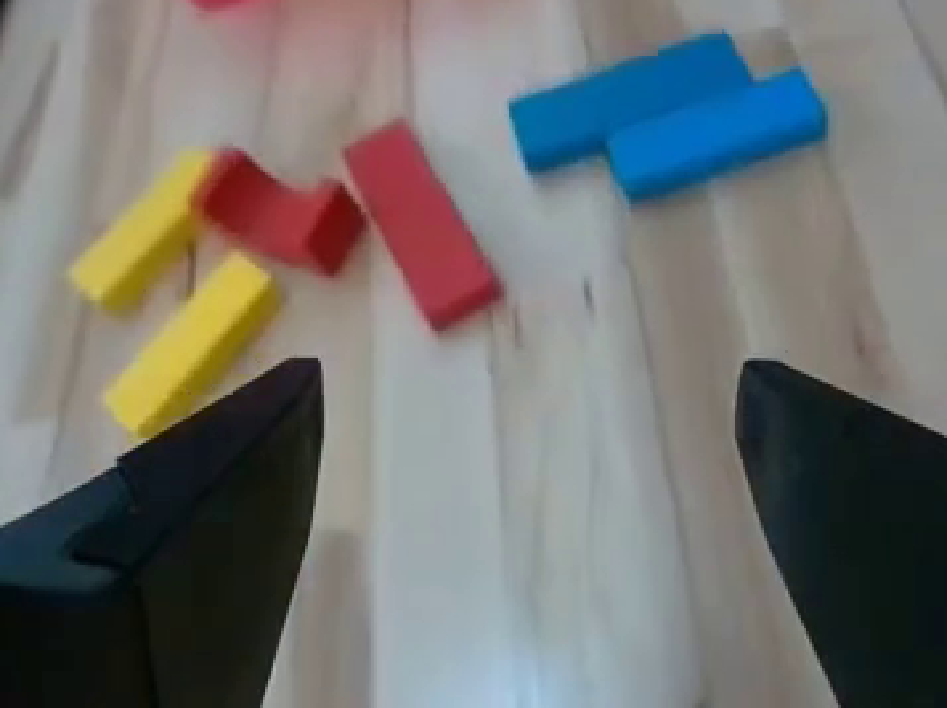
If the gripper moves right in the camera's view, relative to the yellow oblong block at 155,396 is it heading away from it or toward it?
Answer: away from it
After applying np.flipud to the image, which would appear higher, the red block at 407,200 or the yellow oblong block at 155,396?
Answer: the yellow oblong block
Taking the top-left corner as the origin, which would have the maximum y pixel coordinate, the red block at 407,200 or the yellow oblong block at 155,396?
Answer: the yellow oblong block
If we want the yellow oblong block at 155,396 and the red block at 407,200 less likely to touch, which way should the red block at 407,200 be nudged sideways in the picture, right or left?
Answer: right
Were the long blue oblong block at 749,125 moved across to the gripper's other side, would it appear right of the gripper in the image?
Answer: no
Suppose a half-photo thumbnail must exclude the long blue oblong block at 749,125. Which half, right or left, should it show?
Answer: left
